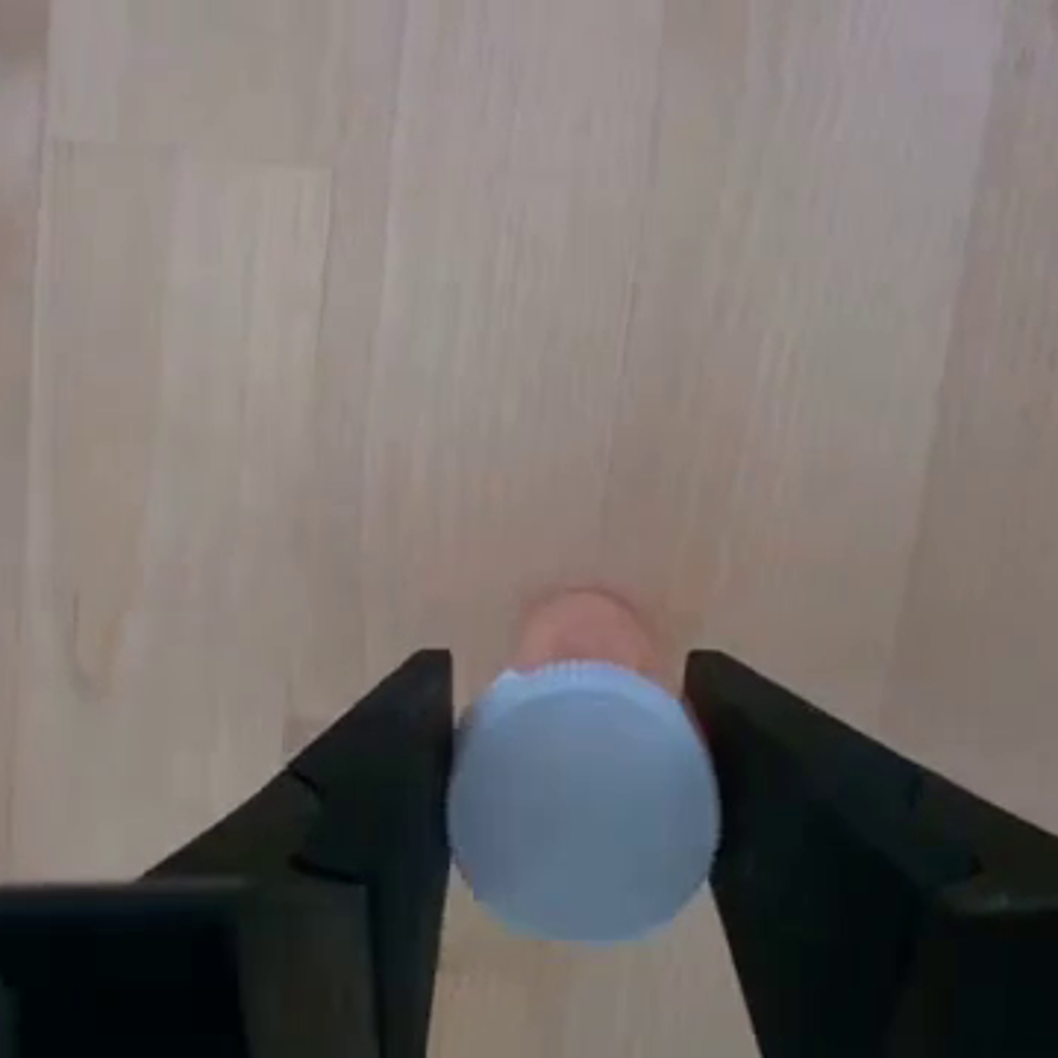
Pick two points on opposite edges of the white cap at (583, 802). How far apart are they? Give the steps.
Physical size ≈ 2.6 cm
Endpoints: (583, 662), (583, 938)
Size in pixels = 938 - 662 = 276 px
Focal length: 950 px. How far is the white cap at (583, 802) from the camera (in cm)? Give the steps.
Depth = focal length × physical size / size in pixels = 950 × 2.6 / 276 = 8.9 cm
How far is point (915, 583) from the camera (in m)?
0.145
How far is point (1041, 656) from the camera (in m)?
0.145
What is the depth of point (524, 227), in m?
0.144
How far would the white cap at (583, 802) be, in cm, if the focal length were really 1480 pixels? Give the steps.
Depth = focal length × physical size / size in pixels = 1480 × 2.6 / 276 = 13.9 cm
